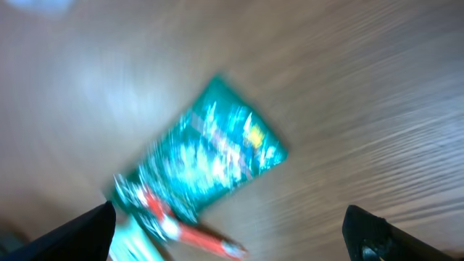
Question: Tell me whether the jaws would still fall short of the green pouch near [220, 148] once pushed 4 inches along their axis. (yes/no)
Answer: Yes

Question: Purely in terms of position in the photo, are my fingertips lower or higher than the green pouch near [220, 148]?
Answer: Lower

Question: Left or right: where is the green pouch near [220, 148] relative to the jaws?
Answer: left

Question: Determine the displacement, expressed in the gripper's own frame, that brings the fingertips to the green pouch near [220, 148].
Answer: 0.6 inches left, then 3.6 inches down, then 8.7 inches forward

